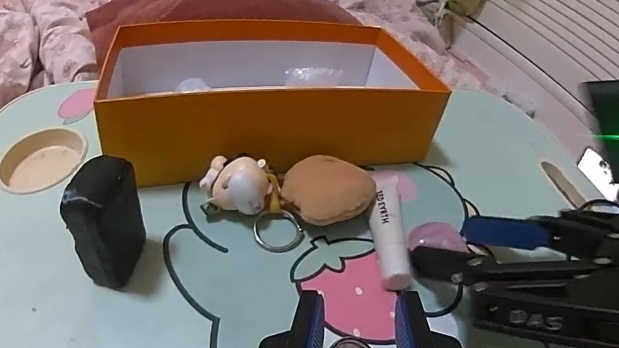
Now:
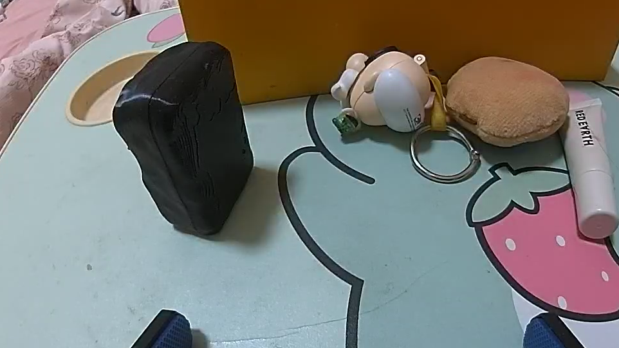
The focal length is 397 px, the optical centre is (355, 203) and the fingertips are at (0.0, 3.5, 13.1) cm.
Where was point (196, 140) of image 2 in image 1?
[113, 227]
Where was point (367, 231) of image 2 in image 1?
[222, 286]
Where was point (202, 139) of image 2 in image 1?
[116, 225]
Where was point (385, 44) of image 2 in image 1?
[239, 150]
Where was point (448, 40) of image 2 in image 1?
[291, 138]
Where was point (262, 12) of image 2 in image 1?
[152, 125]
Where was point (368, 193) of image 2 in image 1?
[223, 258]
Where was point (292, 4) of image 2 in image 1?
[173, 120]
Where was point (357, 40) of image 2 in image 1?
[220, 139]
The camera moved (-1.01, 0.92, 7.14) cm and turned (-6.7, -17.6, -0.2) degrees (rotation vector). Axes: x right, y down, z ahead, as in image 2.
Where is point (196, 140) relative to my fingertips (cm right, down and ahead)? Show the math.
Same point in image 1: (113, 227)
Lens distortion: too large to triangulate
Depth ~ 10.8 cm
Right of the camera ~ -4.6 cm
Down from the camera ~ -1.8 cm
From the fingertips = (right, down, depth) - fingertips = (-4.6, -1.8, 10.8) - (0.0, 3.5, 13.1) = (-4.6, -5.3, -2.3) cm
Would the fingertips close on that exact spot? no
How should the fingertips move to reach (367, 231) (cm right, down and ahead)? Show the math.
Same point in image 1: (222, 286)
Lens distortion: too large to triangulate
Depth ~ 13.7 cm
Right of the camera = (x - centre x) * depth / focal length = (367 - 355) * 13.7 / 397 = 0.4 cm
Down from the camera = (y - centre y) * depth / focal length = (231 - 203) * 13.7 / 397 = 1.0 cm
From the fingertips = (right, down, depth) - fingertips = (0.4, 1.0, 13.7) - (0.0, 3.5, 13.1) = (0.4, -2.5, 0.6) cm
Would the fingertips close on that exact spot? no
